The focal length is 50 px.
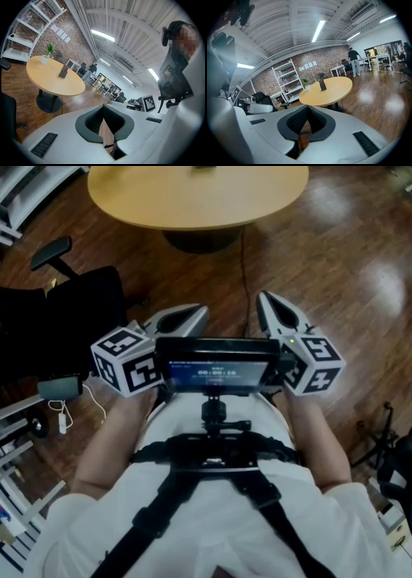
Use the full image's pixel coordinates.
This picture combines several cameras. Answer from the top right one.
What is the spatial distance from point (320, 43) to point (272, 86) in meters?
3.608

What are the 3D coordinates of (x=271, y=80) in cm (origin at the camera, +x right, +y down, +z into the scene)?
(-201.7, -5.1, 225.4)

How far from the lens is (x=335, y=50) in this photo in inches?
110.82

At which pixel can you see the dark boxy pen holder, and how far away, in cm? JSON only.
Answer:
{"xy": [322, 86], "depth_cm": 67.3}

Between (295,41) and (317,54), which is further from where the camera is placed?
(317,54)

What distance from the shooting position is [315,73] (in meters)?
2.678

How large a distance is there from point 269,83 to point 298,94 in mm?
1708

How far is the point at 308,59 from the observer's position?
8.316 feet

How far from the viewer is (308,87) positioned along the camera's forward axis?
0.913 metres

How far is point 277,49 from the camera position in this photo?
186.9 cm

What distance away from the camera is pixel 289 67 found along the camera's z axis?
2381mm

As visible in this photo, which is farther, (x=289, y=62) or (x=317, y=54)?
(x=317, y=54)

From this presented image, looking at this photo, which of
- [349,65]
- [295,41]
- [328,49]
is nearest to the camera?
[295,41]

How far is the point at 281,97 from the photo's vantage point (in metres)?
2.462

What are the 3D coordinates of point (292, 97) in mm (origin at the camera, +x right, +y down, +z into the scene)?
(-810, 831, 2370)

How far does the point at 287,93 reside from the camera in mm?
1991

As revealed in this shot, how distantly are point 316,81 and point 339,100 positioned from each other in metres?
2.355

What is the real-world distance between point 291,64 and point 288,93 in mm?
1343
